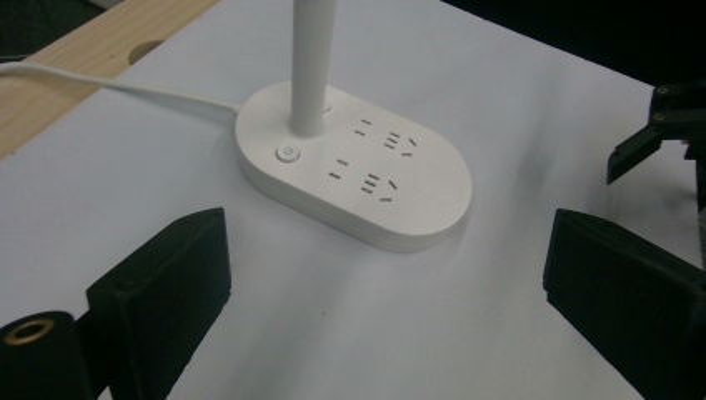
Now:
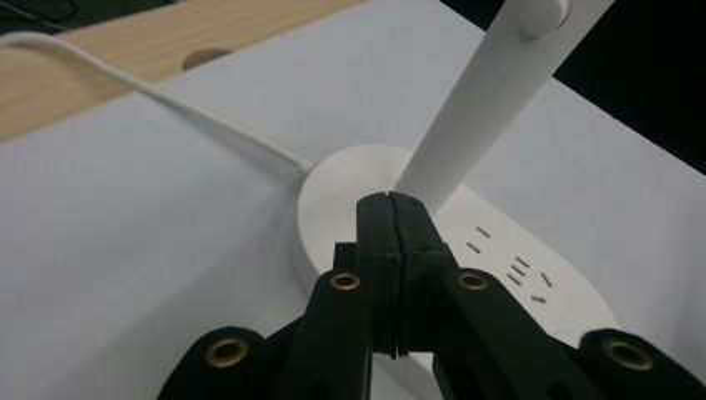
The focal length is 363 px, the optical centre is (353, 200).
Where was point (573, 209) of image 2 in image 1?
[449, 96]
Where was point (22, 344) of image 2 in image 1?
[89, 251]
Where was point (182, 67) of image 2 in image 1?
[129, 62]
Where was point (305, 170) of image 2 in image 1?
[236, 112]
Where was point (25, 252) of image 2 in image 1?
[69, 204]
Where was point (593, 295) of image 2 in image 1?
[446, 145]
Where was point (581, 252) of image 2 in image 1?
[455, 125]
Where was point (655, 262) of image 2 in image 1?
[512, 120]
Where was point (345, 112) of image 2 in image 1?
[262, 66]
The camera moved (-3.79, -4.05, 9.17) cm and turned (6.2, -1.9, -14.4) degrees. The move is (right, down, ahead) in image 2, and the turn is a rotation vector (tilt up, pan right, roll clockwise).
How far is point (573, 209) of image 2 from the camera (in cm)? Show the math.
Same point in image 1: (449, 96)
Lens distortion: small
With the camera's turn undone = (449, 96) rotated by (-6.2, 1.9, 14.4) degrees = (478, 164)
Shift in x = 478 − 573 = -95 px
Pixels from centre = 478 − 353 = 125 px
Depth = (focal length × move right − pixels from centre × move ahead) / shift = (363 × (-3.79) − 125 × 9.17) / (-95) = (-1375.77 − 1146.25) / (-95) = -2522.02 / (-95) = 26.5 cm
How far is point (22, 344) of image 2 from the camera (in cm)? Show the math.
Same point in image 1: (89, 251)
Lens distortion: small
With the camera's turn undone = (89, 251) rotated by (-6.2, 1.9, 14.4) degrees = (95, 224)
Shift in y = 224 − 344 = -120 px
Pixels from centre = 224 − 200 = 24 px
Depth = (focal length × move down − pixels from centre × move ahead) / shift = (363 × (-4.05) − 24 × 9.17) / (-120) = (-1470.15 − 220.08) / (-120) = -1690.23 / (-120) = 14.1 cm
